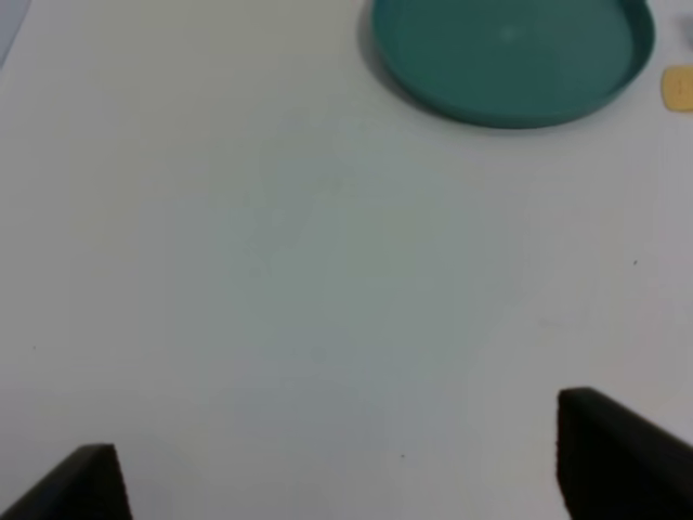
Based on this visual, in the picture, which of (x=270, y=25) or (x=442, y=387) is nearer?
(x=442, y=387)

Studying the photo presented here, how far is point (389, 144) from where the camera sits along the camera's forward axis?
0.503m

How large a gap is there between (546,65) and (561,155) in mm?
97

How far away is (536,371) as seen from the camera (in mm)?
393

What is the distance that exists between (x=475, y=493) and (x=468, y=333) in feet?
0.315

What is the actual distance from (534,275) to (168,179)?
10.55 inches

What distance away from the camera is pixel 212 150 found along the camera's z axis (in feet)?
1.645

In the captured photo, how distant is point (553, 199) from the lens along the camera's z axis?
46.8 cm

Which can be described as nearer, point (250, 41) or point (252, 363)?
point (252, 363)

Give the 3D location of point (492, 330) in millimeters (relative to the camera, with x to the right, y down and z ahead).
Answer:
(91, 47, 409)

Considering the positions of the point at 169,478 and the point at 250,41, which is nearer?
the point at 169,478

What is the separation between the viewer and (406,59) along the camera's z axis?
552 mm

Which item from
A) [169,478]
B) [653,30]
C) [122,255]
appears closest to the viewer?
[169,478]

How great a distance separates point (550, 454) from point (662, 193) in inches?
8.54

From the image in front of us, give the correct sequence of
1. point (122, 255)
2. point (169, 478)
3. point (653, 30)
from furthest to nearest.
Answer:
point (653, 30)
point (122, 255)
point (169, 478)

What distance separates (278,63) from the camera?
558mm

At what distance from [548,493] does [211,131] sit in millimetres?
346

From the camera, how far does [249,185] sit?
1.576 ft

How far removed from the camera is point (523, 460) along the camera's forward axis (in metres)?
0.363

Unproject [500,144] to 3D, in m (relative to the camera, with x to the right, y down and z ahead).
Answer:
(0.118, -0.084, 0.500)

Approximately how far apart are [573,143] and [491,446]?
0.818 ft

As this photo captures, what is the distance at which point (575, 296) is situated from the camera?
423 mm

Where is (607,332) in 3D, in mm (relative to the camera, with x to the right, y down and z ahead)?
(161, 47, 408)
